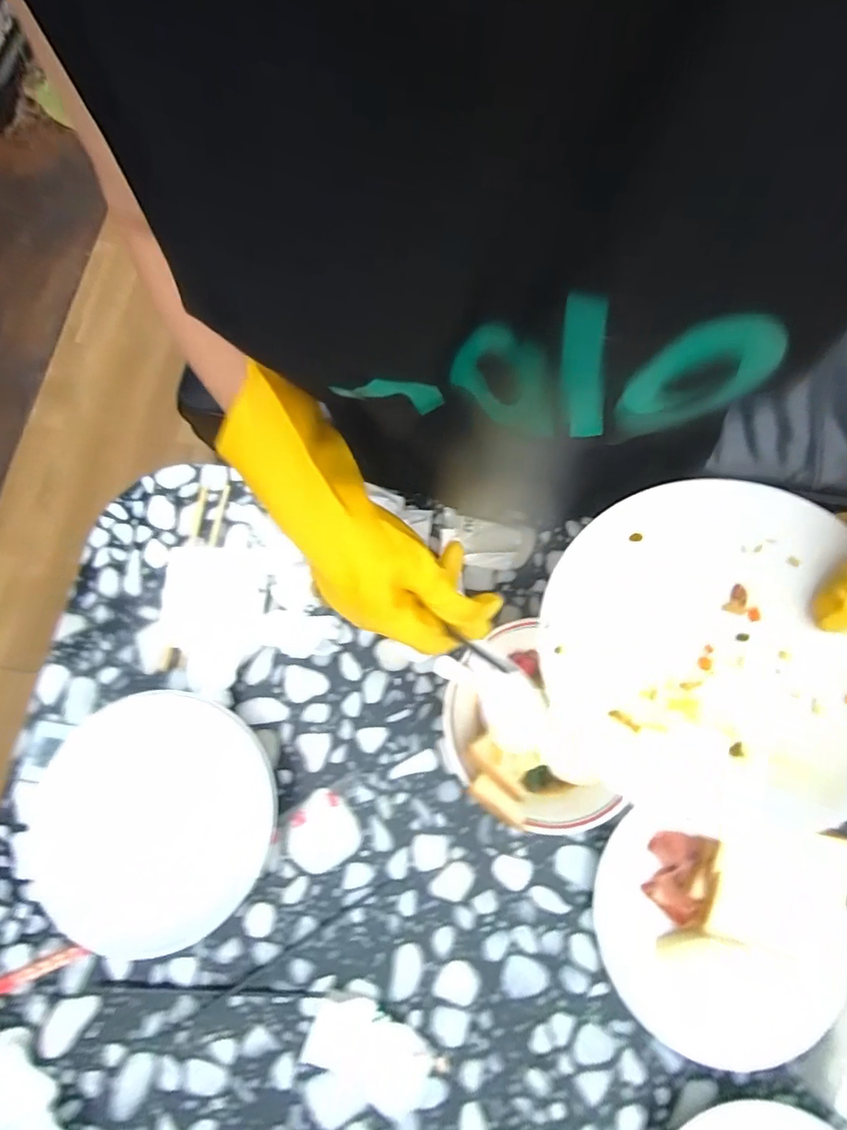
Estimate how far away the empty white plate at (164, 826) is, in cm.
51.7
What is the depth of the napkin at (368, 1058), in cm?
48.3
